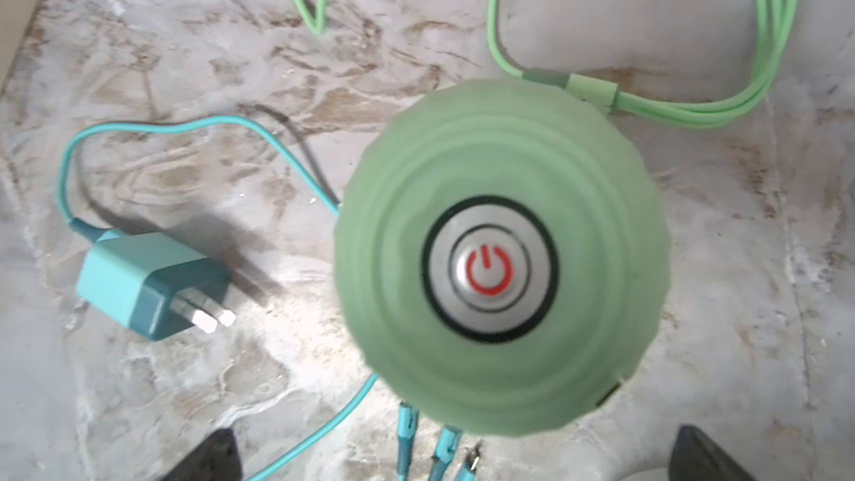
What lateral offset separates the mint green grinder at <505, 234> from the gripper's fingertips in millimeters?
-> Right by 9 millimeters.
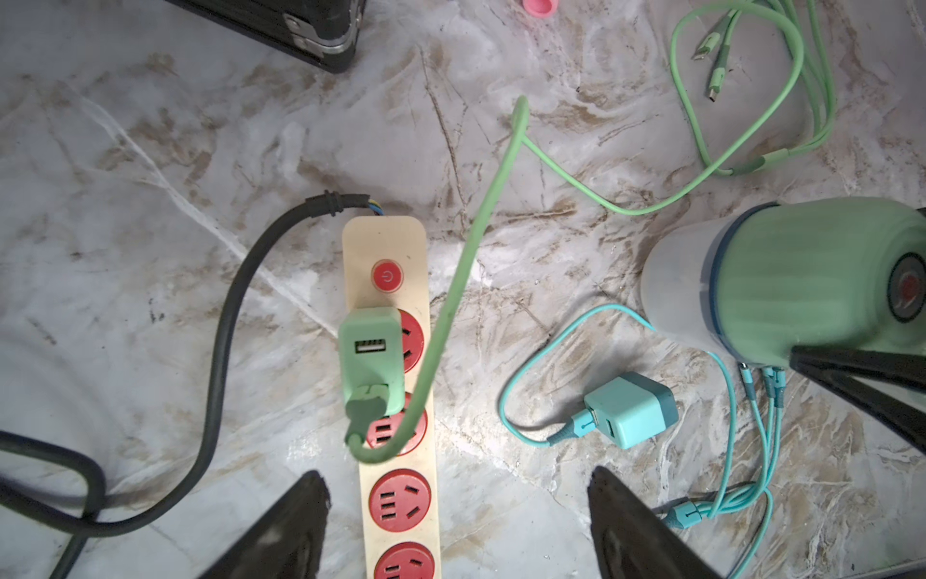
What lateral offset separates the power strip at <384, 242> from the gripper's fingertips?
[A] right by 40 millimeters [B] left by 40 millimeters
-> [B] left by 40 millimeters
